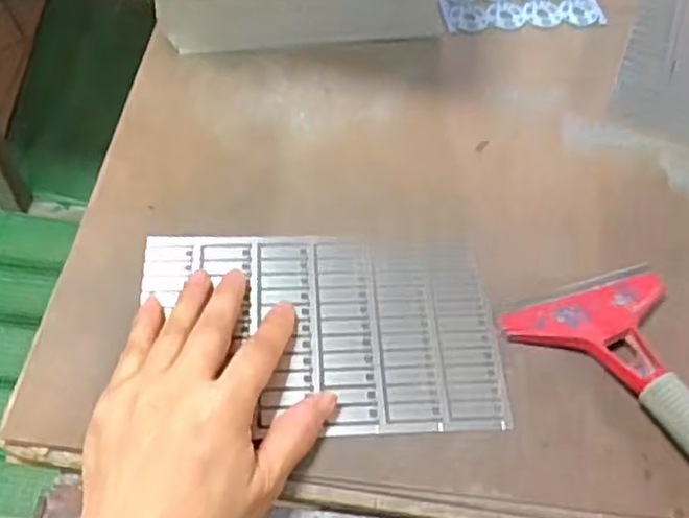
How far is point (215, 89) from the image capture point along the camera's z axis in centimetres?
49.0

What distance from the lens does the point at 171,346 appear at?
0.356 meters

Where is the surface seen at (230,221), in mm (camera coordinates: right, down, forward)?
(-68, -22, 431)

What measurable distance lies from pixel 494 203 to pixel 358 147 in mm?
94

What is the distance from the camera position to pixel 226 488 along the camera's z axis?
0.311 meters

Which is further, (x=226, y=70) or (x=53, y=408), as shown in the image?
(x=226, y=70)

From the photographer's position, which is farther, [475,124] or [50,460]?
[475,124]

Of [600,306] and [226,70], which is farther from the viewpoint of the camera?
[226,70]

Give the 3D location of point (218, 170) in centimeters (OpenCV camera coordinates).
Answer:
(-7.9, -5.5, 45.3)

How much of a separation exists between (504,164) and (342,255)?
13.1 centimetres

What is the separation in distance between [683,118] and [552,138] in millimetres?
91

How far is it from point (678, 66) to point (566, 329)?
235mm

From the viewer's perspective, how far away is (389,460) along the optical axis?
35.8 cm

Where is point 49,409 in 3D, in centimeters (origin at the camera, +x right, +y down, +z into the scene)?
(-14.6, 7.5, 36.0)

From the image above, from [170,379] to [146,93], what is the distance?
0.738ft

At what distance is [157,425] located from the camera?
320 millimetres

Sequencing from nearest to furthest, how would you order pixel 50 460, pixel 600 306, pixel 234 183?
pixel 50 460 < pixel 600 306 < pixel 234 183

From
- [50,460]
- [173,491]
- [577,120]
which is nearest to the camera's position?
[173,491]

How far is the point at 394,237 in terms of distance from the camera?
43.0cm

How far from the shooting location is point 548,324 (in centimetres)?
39.5

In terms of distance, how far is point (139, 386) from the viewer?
338mm

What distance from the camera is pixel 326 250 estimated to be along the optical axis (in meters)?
0.422

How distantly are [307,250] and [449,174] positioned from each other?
0.353 ft
